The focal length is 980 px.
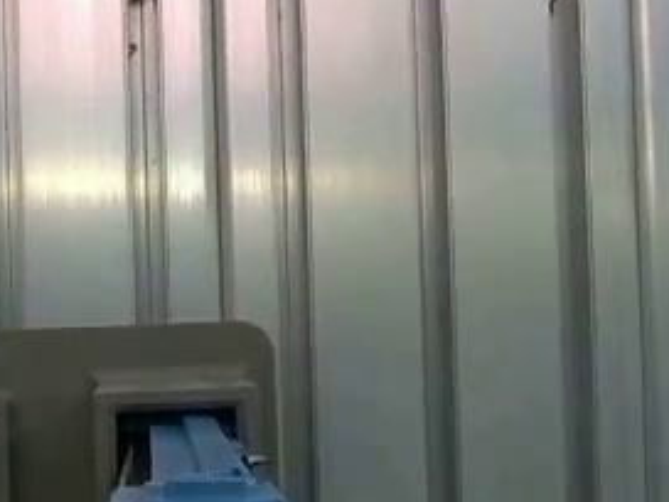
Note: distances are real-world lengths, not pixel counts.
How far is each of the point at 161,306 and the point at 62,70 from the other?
0.071 metres

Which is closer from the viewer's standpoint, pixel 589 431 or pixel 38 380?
pixel 38 380

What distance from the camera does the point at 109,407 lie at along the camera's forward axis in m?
0.220

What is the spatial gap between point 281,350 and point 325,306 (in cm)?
1.7

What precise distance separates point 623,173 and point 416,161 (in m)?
0.060

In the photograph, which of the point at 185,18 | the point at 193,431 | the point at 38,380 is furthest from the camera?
the point at 185,18

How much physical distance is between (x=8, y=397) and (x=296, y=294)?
0.084m

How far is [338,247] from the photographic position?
277 mm

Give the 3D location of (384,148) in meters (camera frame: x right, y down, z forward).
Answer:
(0.013, -0.028, 0.282)

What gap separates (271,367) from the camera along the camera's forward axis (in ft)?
0.871

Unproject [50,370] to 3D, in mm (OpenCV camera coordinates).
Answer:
(-75, 32, 250)

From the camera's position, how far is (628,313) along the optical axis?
292 mm

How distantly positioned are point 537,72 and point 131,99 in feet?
0.378

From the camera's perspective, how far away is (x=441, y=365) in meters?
0.283

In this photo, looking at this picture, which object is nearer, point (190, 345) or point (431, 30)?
point (190, 345)

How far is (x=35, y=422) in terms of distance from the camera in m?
0.248

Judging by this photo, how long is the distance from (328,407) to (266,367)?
22 mm

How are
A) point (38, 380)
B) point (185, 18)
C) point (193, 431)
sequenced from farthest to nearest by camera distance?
1. point (185, 18)
2. point (38, 380)
3. point (193, 431)

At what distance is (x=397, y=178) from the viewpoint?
0.282 m

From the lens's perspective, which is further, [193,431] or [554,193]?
[554,193]

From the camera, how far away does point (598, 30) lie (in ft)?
0.974

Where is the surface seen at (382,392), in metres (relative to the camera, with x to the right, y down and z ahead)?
(0.013, 0.040, 0.277)

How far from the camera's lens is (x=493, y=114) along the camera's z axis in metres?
0.289
